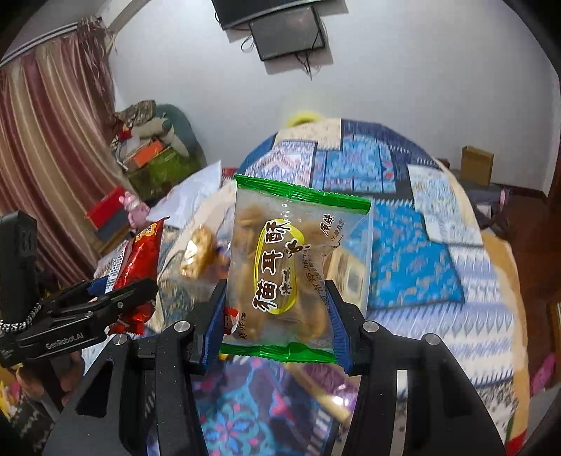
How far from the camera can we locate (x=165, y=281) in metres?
0.373

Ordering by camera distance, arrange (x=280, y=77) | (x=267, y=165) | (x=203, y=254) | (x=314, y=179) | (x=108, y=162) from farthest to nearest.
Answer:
(x=108, y=162), (x=280, y=77), (x=267, y=165), (x=314, y=179), (x=203, y=254)

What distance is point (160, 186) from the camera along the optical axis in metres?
1.444

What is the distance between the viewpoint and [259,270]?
0.351ft

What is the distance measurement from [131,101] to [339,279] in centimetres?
233.9

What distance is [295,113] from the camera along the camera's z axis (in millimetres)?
1255

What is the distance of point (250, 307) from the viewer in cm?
10.4

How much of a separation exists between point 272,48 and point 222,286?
53.09 inches

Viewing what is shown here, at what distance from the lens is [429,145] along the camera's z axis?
3.439 ft

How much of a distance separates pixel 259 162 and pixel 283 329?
49.4 cm

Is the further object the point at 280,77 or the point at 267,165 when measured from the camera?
the point at 280,77

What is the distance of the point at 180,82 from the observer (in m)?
1.276

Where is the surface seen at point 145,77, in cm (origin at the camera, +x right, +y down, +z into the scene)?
(-113.1, -136.5, 127.8)

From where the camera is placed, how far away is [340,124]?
0.564m

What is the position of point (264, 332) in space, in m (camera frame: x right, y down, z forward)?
(-0.005, 0.051, 0.104)

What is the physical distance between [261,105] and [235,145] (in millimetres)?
405

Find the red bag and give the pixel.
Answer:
[139, 259]

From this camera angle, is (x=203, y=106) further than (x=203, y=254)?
Yes
